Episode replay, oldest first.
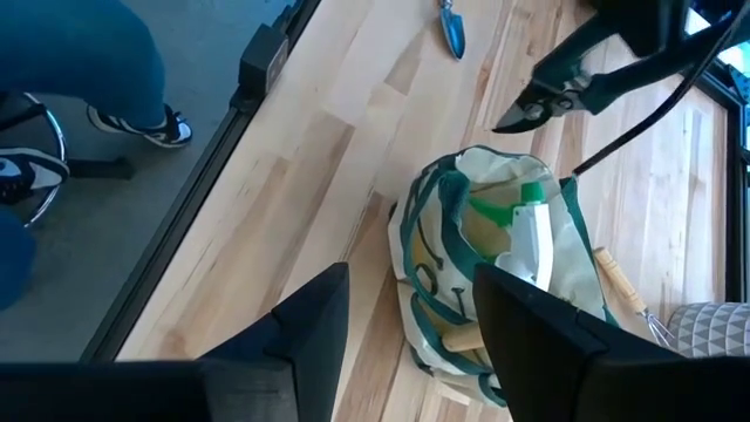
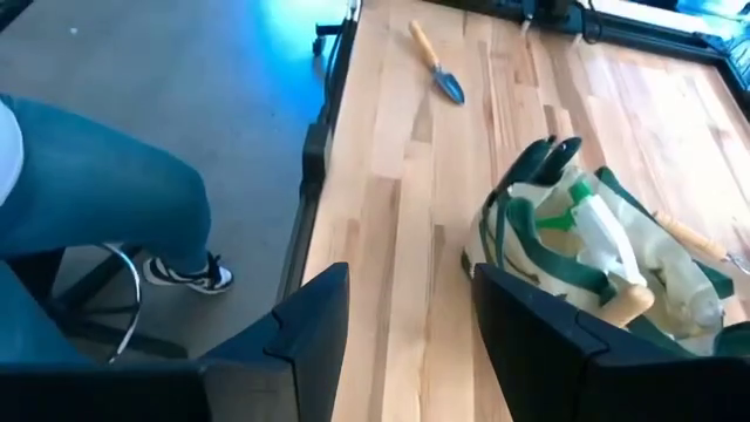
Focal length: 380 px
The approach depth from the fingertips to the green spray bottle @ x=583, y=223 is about 19 centimetres.
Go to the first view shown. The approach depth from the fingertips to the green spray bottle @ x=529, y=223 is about 15 centimetres.
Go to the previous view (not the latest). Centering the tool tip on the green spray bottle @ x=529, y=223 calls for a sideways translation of 9 centimetres to the right.
